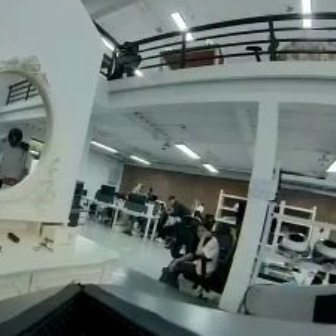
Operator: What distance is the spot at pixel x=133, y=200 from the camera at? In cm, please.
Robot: That's 571.3 centimeters.
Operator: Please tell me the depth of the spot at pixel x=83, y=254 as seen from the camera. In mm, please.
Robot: I'd estimate 876 millimeters.
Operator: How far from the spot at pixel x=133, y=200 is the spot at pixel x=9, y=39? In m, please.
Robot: ~5.162 meters
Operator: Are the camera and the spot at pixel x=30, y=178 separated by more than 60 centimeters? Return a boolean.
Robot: True
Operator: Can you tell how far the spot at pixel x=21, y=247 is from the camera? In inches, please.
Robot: Estimated at 27.8 inches.
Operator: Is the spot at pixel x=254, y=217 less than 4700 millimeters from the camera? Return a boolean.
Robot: True
